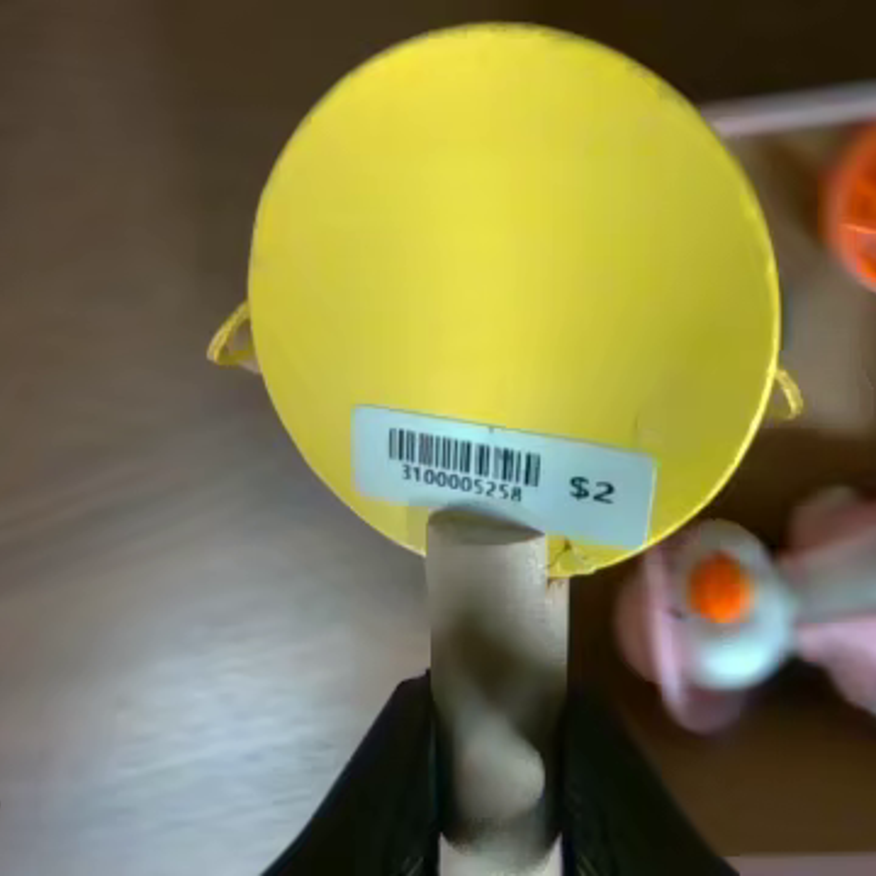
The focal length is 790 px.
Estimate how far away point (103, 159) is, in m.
0.24
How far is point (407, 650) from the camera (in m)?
0.30
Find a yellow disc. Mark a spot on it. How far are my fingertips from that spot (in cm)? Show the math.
Where the fingertips would meet: at (501, 720), depth ≈ 9.5 cm
Yellow disc: at (514, 276), depth ≈ 6.9 cm
Forward = object depth - fingertip depth = 6.9 - 9.5 = -2.6 cm
Right of the fingertips ≈ 0.1 cm
Down from the fingertips ≈ -4.8 cm
Total distance = sqrt(forward^2 + right^2 + down^2) = sqrt((-2.6)^2 + 0.1^2 + (-4.8)^2) = 5.5 cm
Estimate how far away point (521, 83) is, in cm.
6.4
